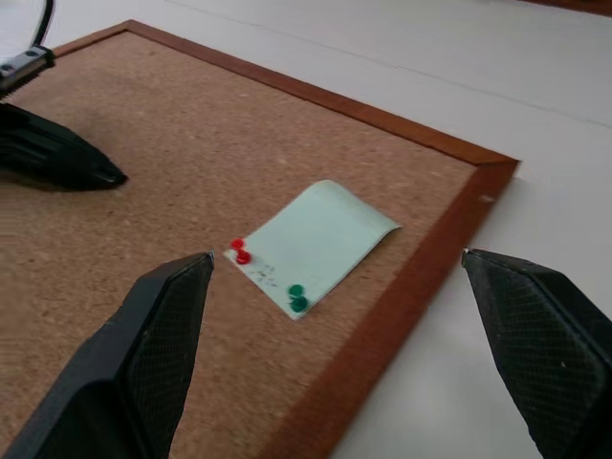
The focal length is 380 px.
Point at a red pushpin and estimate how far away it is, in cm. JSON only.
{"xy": [240, 251], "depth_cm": 17.6}
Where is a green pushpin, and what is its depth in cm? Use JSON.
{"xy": [297, 299], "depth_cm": 15.9}
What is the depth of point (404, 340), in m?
0.15
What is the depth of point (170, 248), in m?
0.18
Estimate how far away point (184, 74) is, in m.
0.31
